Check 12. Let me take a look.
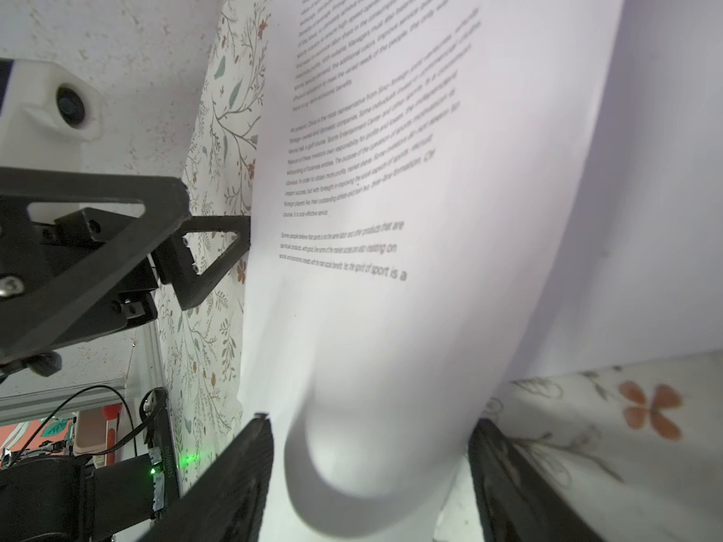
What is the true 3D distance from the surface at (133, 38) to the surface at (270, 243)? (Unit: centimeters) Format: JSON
{"answer_cm": 35.9}
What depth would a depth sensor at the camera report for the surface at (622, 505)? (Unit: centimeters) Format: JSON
{"answer_cm": 7.2}
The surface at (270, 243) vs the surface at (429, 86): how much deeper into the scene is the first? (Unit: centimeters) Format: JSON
{"answer_cm": 9.3}
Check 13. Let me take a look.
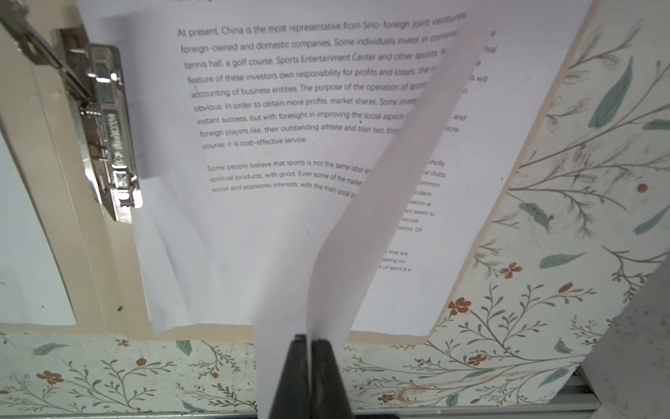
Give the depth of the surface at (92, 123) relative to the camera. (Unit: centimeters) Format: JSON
{"answer_cm": 13.6}
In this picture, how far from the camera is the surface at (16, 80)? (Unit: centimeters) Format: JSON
{"answer_cm": 12.8}
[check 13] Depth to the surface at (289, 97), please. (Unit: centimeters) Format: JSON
{"answer_cm": 14.9}
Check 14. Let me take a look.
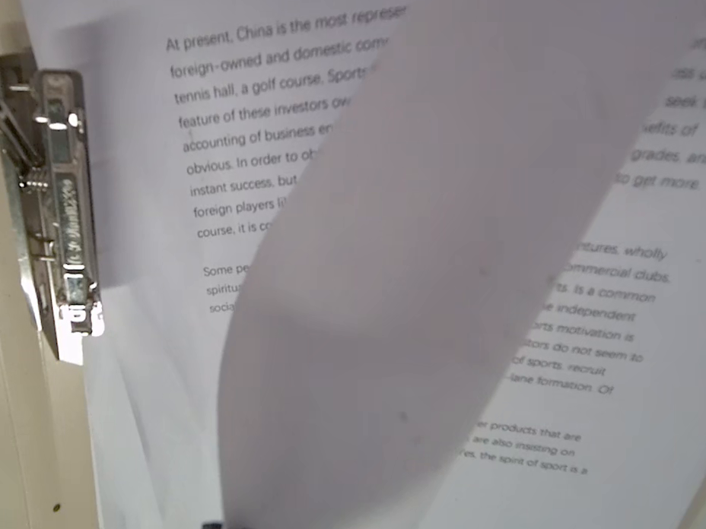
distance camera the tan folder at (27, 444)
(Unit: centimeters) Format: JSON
{"answer_cm": 18.4}
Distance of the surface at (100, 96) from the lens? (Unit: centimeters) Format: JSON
{"answer_cm": 13.4}
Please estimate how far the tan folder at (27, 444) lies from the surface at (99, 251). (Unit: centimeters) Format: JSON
{"answer_cm": 9.4}
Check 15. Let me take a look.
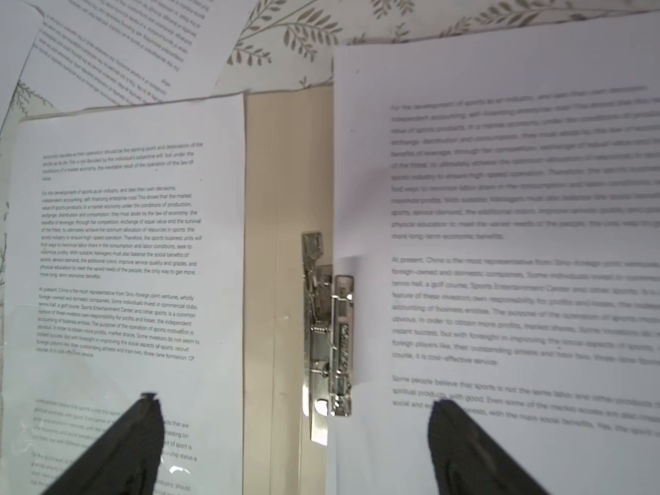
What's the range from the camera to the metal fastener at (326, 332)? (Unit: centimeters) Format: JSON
{"answer_cm": 20.7}
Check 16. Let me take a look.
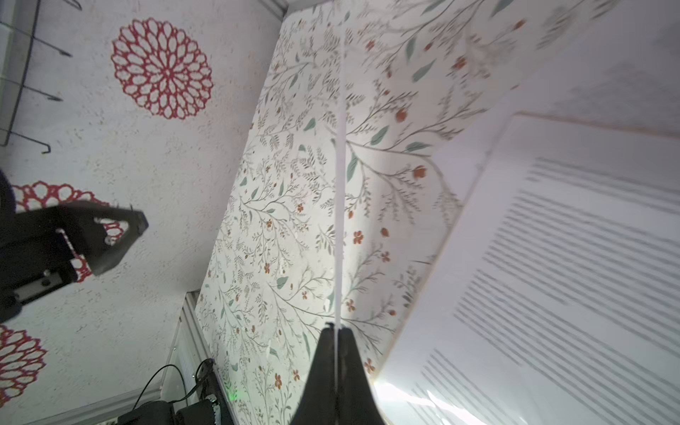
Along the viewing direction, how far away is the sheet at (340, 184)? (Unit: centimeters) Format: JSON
{"answer_cm": 33.3}
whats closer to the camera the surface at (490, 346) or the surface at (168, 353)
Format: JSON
{"answer": "surface at (490, 346)"}
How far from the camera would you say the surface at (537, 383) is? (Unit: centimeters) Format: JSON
{"answer_cm": 17.5}
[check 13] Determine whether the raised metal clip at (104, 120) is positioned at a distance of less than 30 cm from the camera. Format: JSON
{"answer": true}
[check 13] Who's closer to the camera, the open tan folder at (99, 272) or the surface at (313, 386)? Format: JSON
{"answer": "surface at (313, 386)"}
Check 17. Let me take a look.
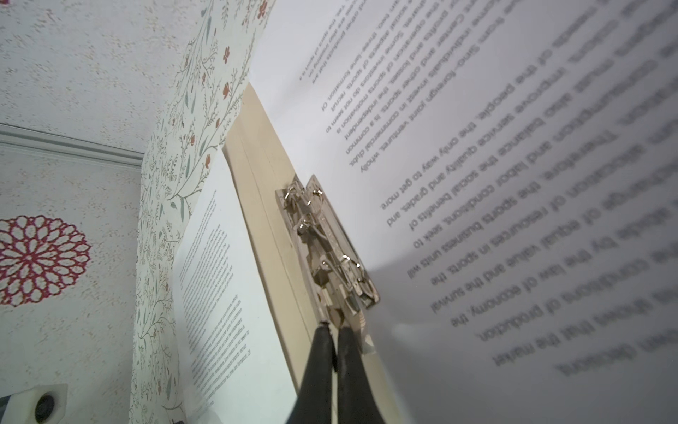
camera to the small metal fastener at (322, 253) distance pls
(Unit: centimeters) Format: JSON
{"answer_cm": 11.6}
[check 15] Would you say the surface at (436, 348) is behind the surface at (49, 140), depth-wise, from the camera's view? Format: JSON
{"answer": false}
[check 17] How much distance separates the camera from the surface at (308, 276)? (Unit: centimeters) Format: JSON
{"answer_cm": 11.8}
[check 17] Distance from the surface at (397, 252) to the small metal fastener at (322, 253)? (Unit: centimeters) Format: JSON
{"answer_cm": 3.8}
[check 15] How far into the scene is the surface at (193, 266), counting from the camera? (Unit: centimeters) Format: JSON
{"answer_cm": 22.5}
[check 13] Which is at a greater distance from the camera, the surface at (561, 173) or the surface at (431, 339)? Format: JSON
{"answer": "surface at (431, 339)"}
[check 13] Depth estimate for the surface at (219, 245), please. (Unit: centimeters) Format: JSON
{"answer_cm": 19.4}
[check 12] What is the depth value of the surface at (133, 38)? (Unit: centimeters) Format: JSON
{"answer_cm": 36.0}
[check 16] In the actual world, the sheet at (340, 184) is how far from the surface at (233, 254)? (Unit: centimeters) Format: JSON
{"answer_cm": 32.5}
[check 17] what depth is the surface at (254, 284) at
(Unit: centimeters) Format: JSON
{"answer_cm": 16.9}
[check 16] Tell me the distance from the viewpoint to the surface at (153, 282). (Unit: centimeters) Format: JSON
{"answer_cm": 60.5}
